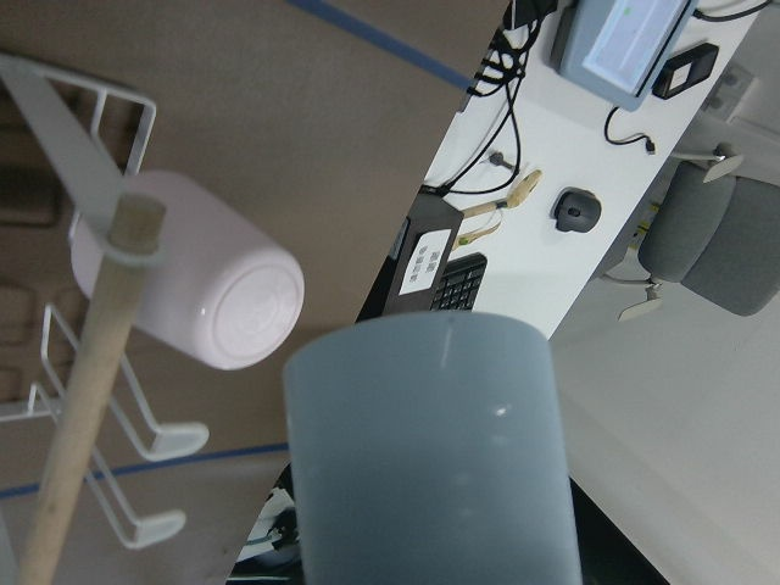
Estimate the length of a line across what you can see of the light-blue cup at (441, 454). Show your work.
True size ≈ 6.0 cm
Endpoints: (292, 471), (562, 441)
Size in pixels = √((562 − 292)² + (471 − 441)²) = 272 px
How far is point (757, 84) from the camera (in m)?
1.944
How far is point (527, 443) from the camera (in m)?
0.114
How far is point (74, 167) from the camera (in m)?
0.193
